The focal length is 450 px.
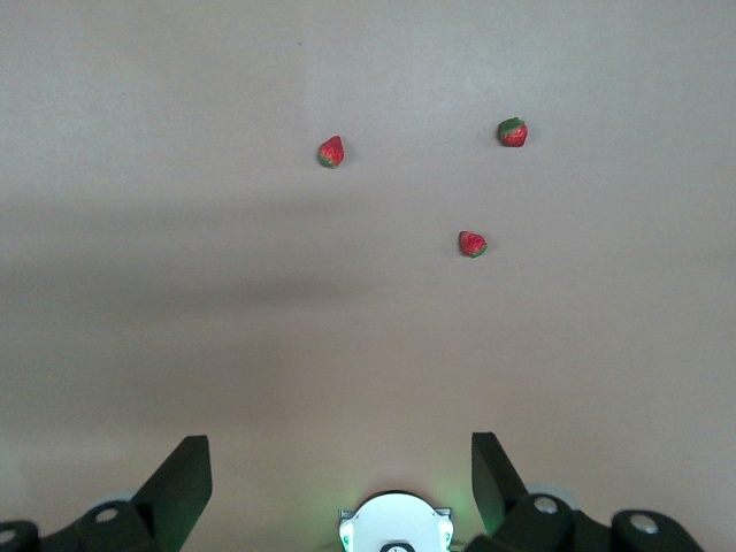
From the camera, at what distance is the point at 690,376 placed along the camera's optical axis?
0.66 meters

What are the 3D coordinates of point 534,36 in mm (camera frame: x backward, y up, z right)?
(-520, 285, 192)

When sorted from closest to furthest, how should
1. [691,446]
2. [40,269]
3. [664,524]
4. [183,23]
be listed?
[664,524], [183,23], [40,269], [691,446]

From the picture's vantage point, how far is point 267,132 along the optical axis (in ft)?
1.83

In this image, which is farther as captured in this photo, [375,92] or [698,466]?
[698,466]

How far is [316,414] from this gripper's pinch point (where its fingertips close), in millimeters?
551

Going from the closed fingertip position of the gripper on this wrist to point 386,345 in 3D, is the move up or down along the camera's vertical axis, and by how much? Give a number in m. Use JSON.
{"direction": "down", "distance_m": 0.039}

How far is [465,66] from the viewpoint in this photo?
53.1cm

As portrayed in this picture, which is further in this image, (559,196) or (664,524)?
(559,196)

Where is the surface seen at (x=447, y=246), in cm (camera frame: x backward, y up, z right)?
(-60.2, 4.2, 10.4)

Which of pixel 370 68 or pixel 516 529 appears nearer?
pixel 516 529

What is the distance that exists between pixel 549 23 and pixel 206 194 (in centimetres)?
46.9

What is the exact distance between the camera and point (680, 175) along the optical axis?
1.863ft

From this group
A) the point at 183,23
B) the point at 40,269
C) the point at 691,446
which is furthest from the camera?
the point at 691,446

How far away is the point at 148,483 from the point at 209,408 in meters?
0.62

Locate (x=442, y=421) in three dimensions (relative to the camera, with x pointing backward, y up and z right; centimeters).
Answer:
(-69.0, -22.3, 11.1)

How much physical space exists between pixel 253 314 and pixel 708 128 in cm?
64.2

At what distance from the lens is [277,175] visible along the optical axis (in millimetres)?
575

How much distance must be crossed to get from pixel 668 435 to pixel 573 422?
0.15 metres

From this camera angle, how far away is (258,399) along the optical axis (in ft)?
2.23

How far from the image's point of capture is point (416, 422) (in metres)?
0.69

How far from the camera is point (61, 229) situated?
23.62 inches

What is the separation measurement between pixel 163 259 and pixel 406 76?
402 mm

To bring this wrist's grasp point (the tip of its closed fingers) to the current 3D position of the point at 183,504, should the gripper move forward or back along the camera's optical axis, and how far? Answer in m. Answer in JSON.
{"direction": "back", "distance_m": 0.035}

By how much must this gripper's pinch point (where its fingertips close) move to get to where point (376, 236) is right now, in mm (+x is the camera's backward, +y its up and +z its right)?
(-435, 115, 18)

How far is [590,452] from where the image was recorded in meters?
0.70

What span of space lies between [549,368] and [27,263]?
30.03 inches
